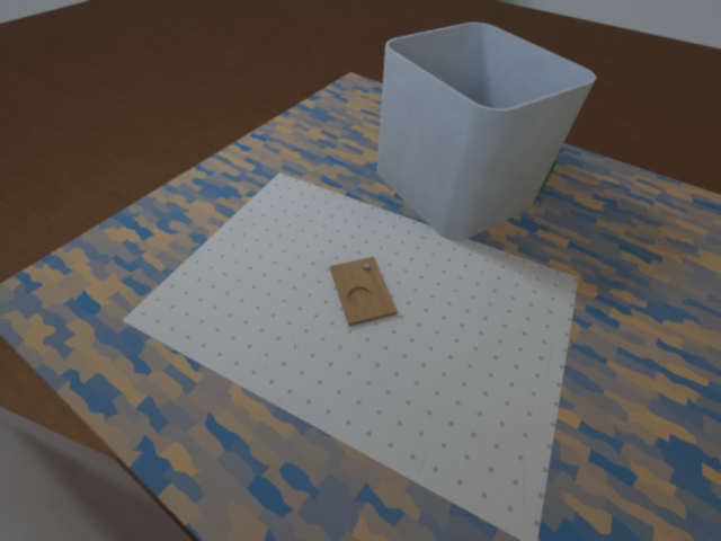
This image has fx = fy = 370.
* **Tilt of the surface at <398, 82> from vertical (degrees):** 0
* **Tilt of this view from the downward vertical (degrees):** 39
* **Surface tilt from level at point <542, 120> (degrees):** 90
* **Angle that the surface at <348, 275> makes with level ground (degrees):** 0
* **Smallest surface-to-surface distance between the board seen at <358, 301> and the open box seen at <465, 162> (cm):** 15
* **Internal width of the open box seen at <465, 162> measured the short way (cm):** 24
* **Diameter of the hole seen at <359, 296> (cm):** 4
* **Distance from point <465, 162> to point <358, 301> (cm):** 29
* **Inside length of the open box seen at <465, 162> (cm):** 29
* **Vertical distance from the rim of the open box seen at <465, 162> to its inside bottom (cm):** 26
